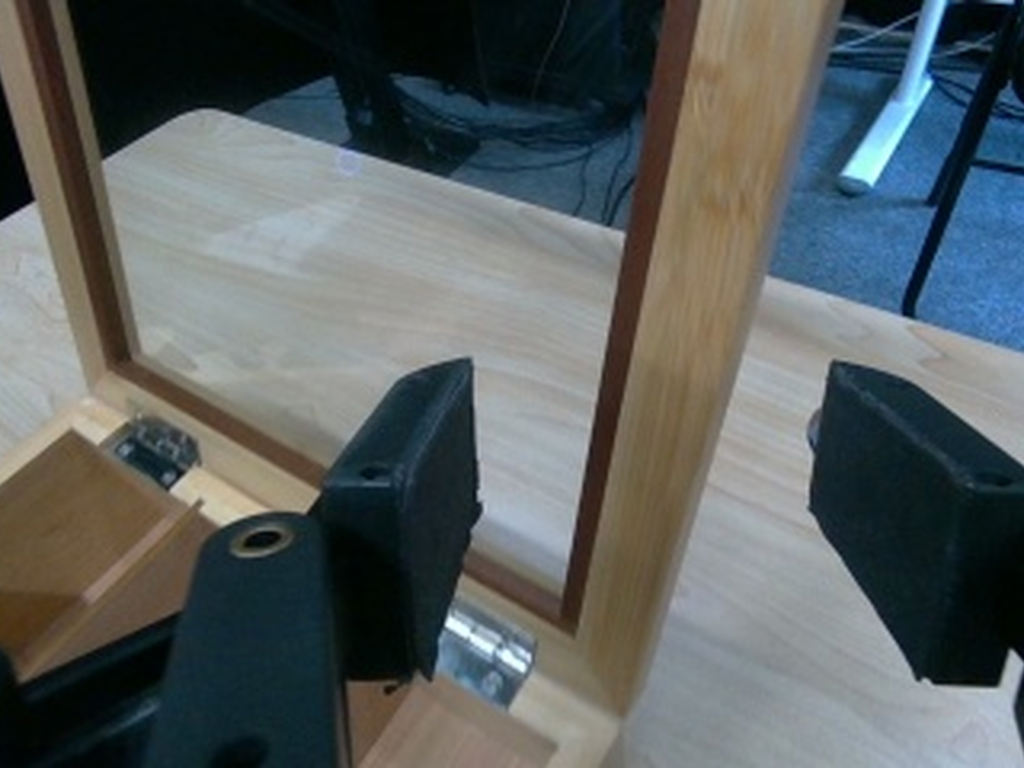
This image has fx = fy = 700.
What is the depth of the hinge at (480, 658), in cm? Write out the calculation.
Actual span ≈ 1.9 cm
Opposite edges: (466, 685), (501, 621)
Span in the image = √((501 - 466)² + (685 - 621)²) = 73 px
Distance from the camera = focal length · actual span / span in the image = 700 · 1.9 / 73 = 18.2 cm
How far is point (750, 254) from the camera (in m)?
0.120
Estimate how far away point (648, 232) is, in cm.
12.6
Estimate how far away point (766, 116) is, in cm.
11.1
